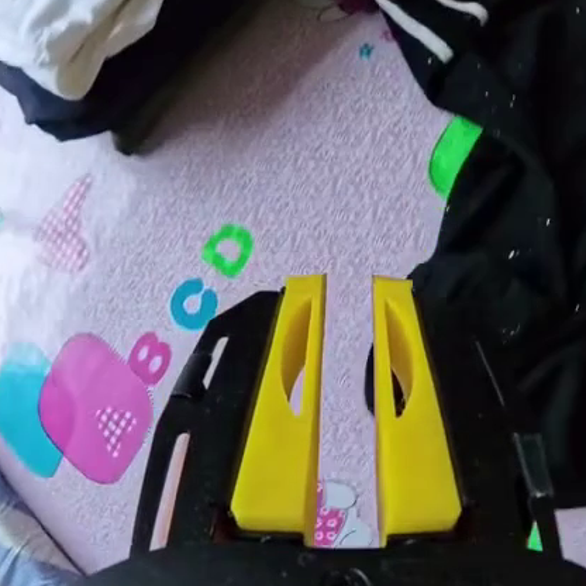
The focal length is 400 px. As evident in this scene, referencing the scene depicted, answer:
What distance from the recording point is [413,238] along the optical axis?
12.68 inches

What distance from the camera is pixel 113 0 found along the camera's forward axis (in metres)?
0.25

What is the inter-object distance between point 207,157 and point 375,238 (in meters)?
0.18

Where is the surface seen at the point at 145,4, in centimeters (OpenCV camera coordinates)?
(-13.0, -22.9, 26.3)

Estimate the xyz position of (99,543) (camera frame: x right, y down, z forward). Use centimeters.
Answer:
(-23.9, 28.8, 38.8)

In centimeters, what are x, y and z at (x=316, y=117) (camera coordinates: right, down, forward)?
(1.8, -16.2, 34.6)

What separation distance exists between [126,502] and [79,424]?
0.317 ft

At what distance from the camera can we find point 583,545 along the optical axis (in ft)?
0.90

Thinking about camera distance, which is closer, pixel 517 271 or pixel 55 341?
pixel 517 271

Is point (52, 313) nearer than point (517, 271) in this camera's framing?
No

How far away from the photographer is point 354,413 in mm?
330

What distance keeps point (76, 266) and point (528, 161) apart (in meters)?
0.46

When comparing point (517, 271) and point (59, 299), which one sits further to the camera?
point (59, 299)

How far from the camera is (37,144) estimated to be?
1.404ft

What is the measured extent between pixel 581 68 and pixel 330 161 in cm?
27.6

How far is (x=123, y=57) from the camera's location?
0.938 feet

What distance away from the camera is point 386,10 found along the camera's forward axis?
31.7 centimetres

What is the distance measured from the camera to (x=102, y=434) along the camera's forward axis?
15.30 inches

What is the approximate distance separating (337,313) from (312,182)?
0.12m

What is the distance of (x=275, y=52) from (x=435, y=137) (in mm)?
185

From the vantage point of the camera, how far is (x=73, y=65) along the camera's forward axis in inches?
10.46
